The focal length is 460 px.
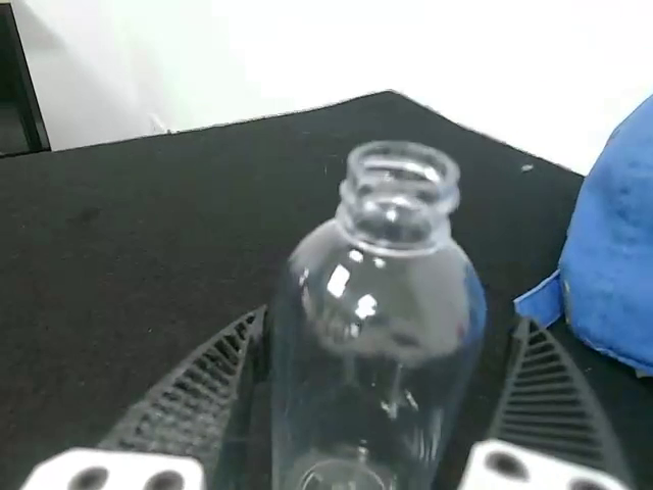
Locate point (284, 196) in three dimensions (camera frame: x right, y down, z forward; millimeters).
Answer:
(-23, -27, 288)

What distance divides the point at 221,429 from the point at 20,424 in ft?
0.370

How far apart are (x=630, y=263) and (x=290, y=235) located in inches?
6.10

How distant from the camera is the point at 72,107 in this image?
4.827 feet

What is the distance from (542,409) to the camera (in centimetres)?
8.7

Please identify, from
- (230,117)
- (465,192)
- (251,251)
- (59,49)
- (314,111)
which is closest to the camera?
(251,251)

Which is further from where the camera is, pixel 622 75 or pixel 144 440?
pixel 622 75

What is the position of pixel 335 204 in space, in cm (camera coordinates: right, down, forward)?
(0.9, -2.2, 28.5)

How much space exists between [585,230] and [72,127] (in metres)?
1.639

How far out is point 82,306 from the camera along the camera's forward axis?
0.201 metres

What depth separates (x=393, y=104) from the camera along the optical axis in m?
0.440

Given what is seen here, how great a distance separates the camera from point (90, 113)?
147.7 centimetres

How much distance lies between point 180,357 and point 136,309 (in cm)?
3.6

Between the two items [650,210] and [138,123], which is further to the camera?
[138,123]

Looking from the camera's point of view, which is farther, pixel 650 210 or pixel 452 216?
pixel 452 216

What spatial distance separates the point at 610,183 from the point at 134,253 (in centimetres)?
21.8

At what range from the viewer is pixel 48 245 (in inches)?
9.31

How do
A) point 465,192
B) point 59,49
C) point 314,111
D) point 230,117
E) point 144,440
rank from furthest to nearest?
point 59,49 → point 230,117 → point 314,111 → point 465,192 → point 144,440

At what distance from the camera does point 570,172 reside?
336mm

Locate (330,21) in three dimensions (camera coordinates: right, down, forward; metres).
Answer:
(0.011, -0.263, 0.561)

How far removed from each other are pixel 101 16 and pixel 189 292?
4.506 feet

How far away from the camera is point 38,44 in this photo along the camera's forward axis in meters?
1.371

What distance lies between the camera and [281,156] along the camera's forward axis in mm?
336
